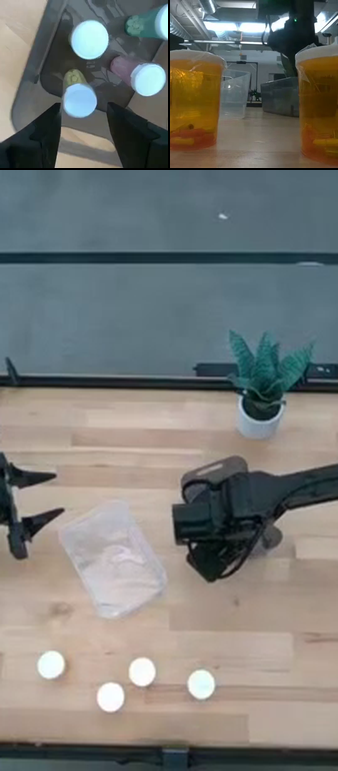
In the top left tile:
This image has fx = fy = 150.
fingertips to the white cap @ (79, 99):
0.9 centimeters
